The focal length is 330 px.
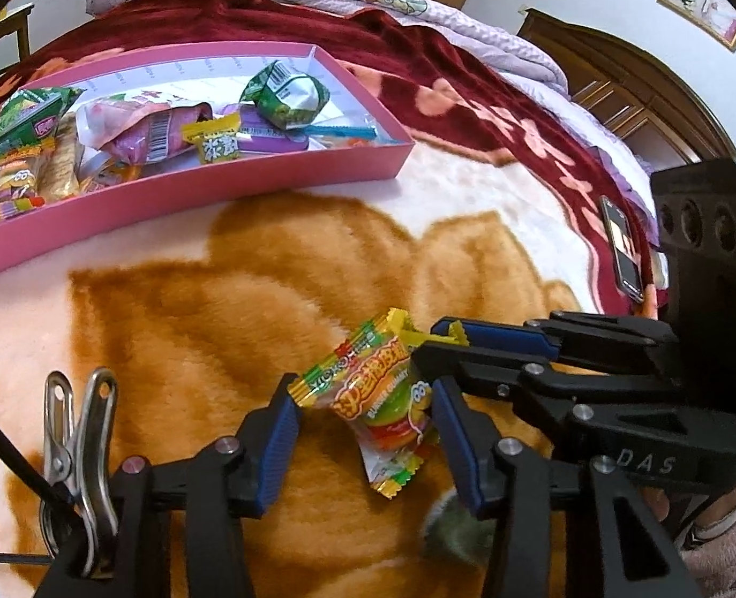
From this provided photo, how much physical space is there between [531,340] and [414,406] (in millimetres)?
62

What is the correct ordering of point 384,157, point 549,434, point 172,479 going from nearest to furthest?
point 172,479, point 549,434, point 384,157

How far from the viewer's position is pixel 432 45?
0.580 metres

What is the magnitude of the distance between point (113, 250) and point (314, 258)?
0.103m

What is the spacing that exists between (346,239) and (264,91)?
0.322ft

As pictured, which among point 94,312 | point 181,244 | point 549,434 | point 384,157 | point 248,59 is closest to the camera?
point 549,434

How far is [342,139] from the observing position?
0.178 meters

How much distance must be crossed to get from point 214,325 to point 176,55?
24.7 cm

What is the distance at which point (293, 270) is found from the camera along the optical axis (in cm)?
15.3

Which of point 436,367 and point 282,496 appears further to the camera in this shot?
point 436,367

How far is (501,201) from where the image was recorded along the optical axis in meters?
0.261

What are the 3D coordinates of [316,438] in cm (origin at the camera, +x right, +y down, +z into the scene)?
(-2.0, 5.4, 11.8)

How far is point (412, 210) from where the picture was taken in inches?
8.21

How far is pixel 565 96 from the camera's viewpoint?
1116mm

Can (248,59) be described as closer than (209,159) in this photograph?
No

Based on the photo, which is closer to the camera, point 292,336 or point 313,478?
point 313,478

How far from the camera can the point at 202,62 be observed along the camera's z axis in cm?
20.4

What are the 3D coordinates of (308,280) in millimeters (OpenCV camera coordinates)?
(-28, -9, 153)

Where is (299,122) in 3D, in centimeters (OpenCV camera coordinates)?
(-3.6, -9.4, 15.5)

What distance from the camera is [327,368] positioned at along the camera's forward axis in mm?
108

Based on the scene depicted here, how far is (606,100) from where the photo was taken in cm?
111.2

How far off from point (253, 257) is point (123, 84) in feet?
0.710

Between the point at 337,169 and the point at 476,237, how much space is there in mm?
106
